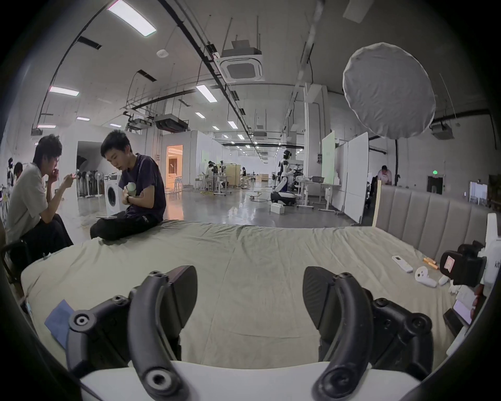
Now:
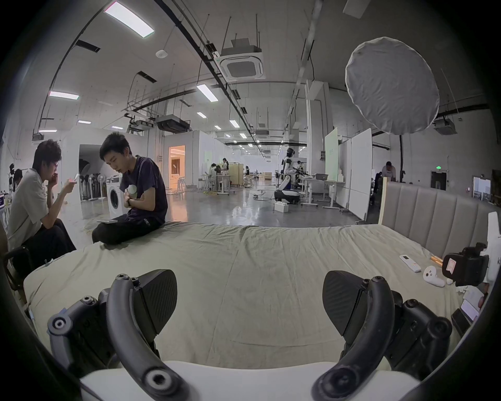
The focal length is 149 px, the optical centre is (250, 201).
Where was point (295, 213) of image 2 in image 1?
[291, 215]
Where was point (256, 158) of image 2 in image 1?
[254, 160]
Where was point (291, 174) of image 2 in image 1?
[288, 176]
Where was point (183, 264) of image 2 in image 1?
[182, 260]
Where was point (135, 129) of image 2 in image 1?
[133, 127]
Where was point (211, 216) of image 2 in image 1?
[207, 215]
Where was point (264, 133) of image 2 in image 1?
[261, 134]
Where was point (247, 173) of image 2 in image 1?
[244, 174]
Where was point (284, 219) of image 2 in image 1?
[280, 221]
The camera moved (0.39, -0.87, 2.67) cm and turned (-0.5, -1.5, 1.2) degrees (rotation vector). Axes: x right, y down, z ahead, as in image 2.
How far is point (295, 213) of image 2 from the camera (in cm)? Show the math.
In image 1: (291, 215)
Lens distortion: small
With the camera's turn undone = (291, 215) rotated by (0.5, 1.5, -1.2) degrees = (295, 213)
Parallax in x = 295 - 295 = 0 px, too small to triangulate
Depth: about 310.5 cm
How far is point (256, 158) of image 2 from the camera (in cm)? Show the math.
In image 1: (254, 160)
Lens distortion: small
With the camera's turn undone = (254, 160) rotated by (0.5, 1.5, -1.2) degrees = (257, 158)
Parallax in x = 257 - 256 = 1 px, too small to triangulate
Depth: about 715.8 cm
